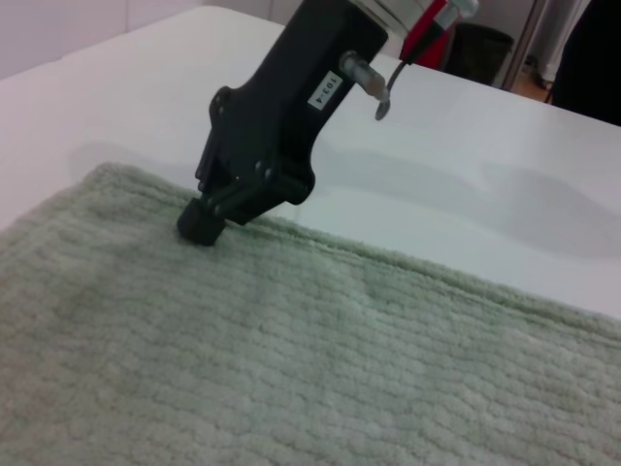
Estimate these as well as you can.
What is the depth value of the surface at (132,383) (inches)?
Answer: That's 9.3 in.
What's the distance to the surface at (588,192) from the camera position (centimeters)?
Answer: I'd say 47.1 cm.
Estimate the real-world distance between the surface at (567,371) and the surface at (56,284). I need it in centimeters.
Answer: 24.4 cm or so.
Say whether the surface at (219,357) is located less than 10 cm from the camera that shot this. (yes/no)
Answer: No.
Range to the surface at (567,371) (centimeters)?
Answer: 28.8 cm, roughly.
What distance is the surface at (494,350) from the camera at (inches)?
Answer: Close to 11.4 in.
